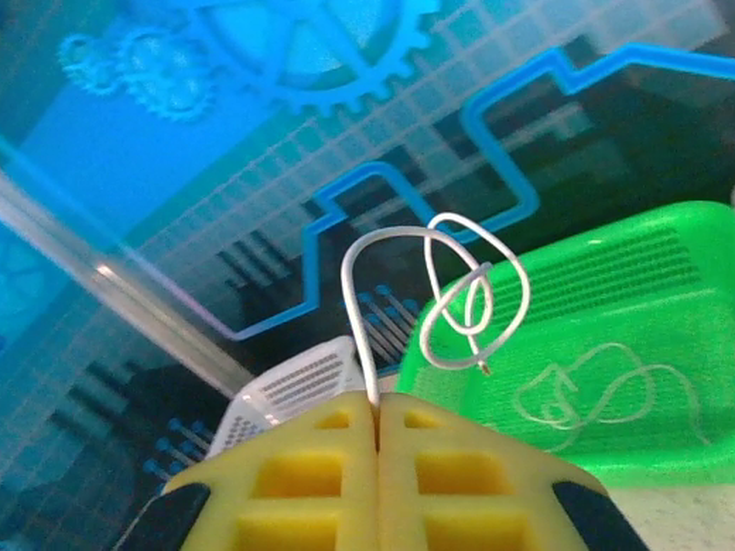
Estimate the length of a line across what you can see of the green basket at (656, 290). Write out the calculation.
True size ≈ 24.9 cm
Edges: (551, 246), (627, 484)
Apparent size = √((627 - 551)² + (484 - 246)²) = 250 px
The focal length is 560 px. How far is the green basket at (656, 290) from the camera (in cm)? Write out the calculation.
Depth = focal length × true size / apparent size = 560 × 24.9 / 250 = 55.8 cm
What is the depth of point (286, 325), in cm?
88.6
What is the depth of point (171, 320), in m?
0.952
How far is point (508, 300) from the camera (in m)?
0.672
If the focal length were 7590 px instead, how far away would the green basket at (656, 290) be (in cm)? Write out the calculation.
Depth = focal length × true size / apparent size = 7590 × 24.9 / 250 = 756.0 cm
